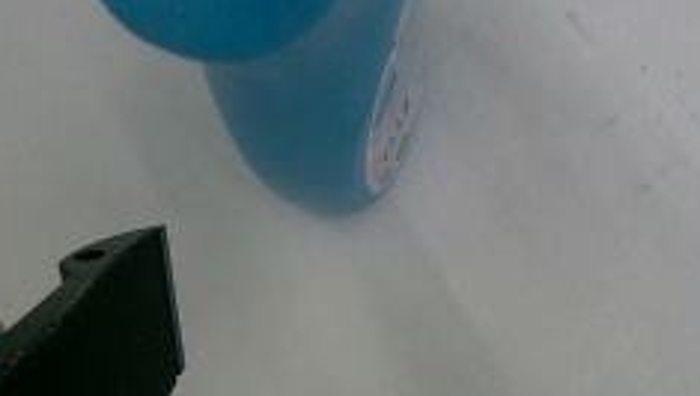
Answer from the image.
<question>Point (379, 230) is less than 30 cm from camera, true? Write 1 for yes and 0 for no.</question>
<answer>1</answer>
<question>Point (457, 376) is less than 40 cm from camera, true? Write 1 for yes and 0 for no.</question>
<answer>1</answer>
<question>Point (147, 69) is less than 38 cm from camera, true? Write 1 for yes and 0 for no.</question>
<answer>1</answer>
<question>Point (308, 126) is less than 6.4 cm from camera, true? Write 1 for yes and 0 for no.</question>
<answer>0</answer>
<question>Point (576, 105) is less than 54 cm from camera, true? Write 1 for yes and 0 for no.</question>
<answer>1</answer>
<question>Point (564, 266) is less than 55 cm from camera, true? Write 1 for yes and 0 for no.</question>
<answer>1</answer>
